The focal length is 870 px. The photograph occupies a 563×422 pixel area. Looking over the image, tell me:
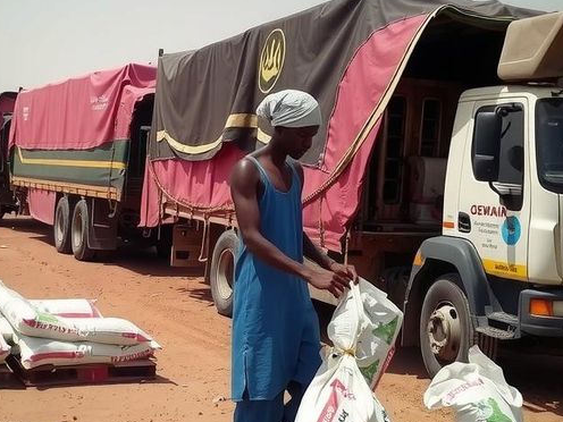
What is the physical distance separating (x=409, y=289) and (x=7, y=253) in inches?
365

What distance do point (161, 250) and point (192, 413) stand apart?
32.0 feet

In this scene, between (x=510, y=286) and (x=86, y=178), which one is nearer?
(x=510, y=286)

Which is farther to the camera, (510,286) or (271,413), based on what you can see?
(510,286)

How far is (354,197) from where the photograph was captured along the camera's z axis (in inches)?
295

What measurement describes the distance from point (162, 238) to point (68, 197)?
2159mm

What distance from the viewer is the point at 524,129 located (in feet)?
21.8

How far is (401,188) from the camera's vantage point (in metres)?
8.41

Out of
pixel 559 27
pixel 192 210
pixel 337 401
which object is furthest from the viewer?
pixel 192 210

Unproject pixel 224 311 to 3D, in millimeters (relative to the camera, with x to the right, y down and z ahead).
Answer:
(-669, 1167, 10116)

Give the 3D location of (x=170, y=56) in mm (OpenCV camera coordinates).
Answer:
(-1528, -2134, 12008)

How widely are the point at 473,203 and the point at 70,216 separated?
997cm

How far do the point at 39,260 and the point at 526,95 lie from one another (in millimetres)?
9628

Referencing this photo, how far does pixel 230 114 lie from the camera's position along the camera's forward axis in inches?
386

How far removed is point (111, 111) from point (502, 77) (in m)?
7.97

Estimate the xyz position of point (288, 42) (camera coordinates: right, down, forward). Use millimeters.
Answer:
(70, -1716, 8963)

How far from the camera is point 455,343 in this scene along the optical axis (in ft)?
22.6

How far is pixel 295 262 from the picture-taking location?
12.3 ft

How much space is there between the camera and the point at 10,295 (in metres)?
6.93

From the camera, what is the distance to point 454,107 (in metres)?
8.51

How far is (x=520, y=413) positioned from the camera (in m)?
4.27

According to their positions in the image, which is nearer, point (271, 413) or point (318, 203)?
point (271, 413)

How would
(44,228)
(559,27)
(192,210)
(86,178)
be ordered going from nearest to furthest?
(559,27)
(192,210)
(86,178)
(44,228)
